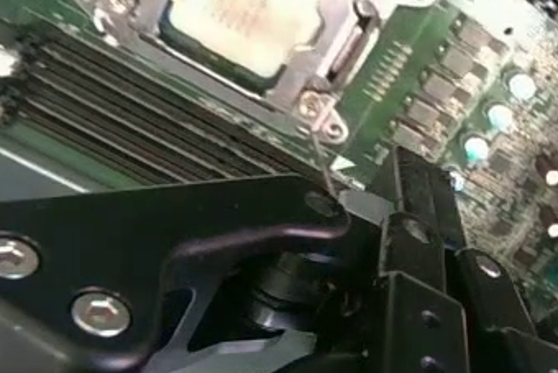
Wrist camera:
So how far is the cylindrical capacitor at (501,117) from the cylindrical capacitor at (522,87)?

It's about 1.2 cm.

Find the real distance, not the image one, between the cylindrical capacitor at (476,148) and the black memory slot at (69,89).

About 14.5 cm, straight-line.

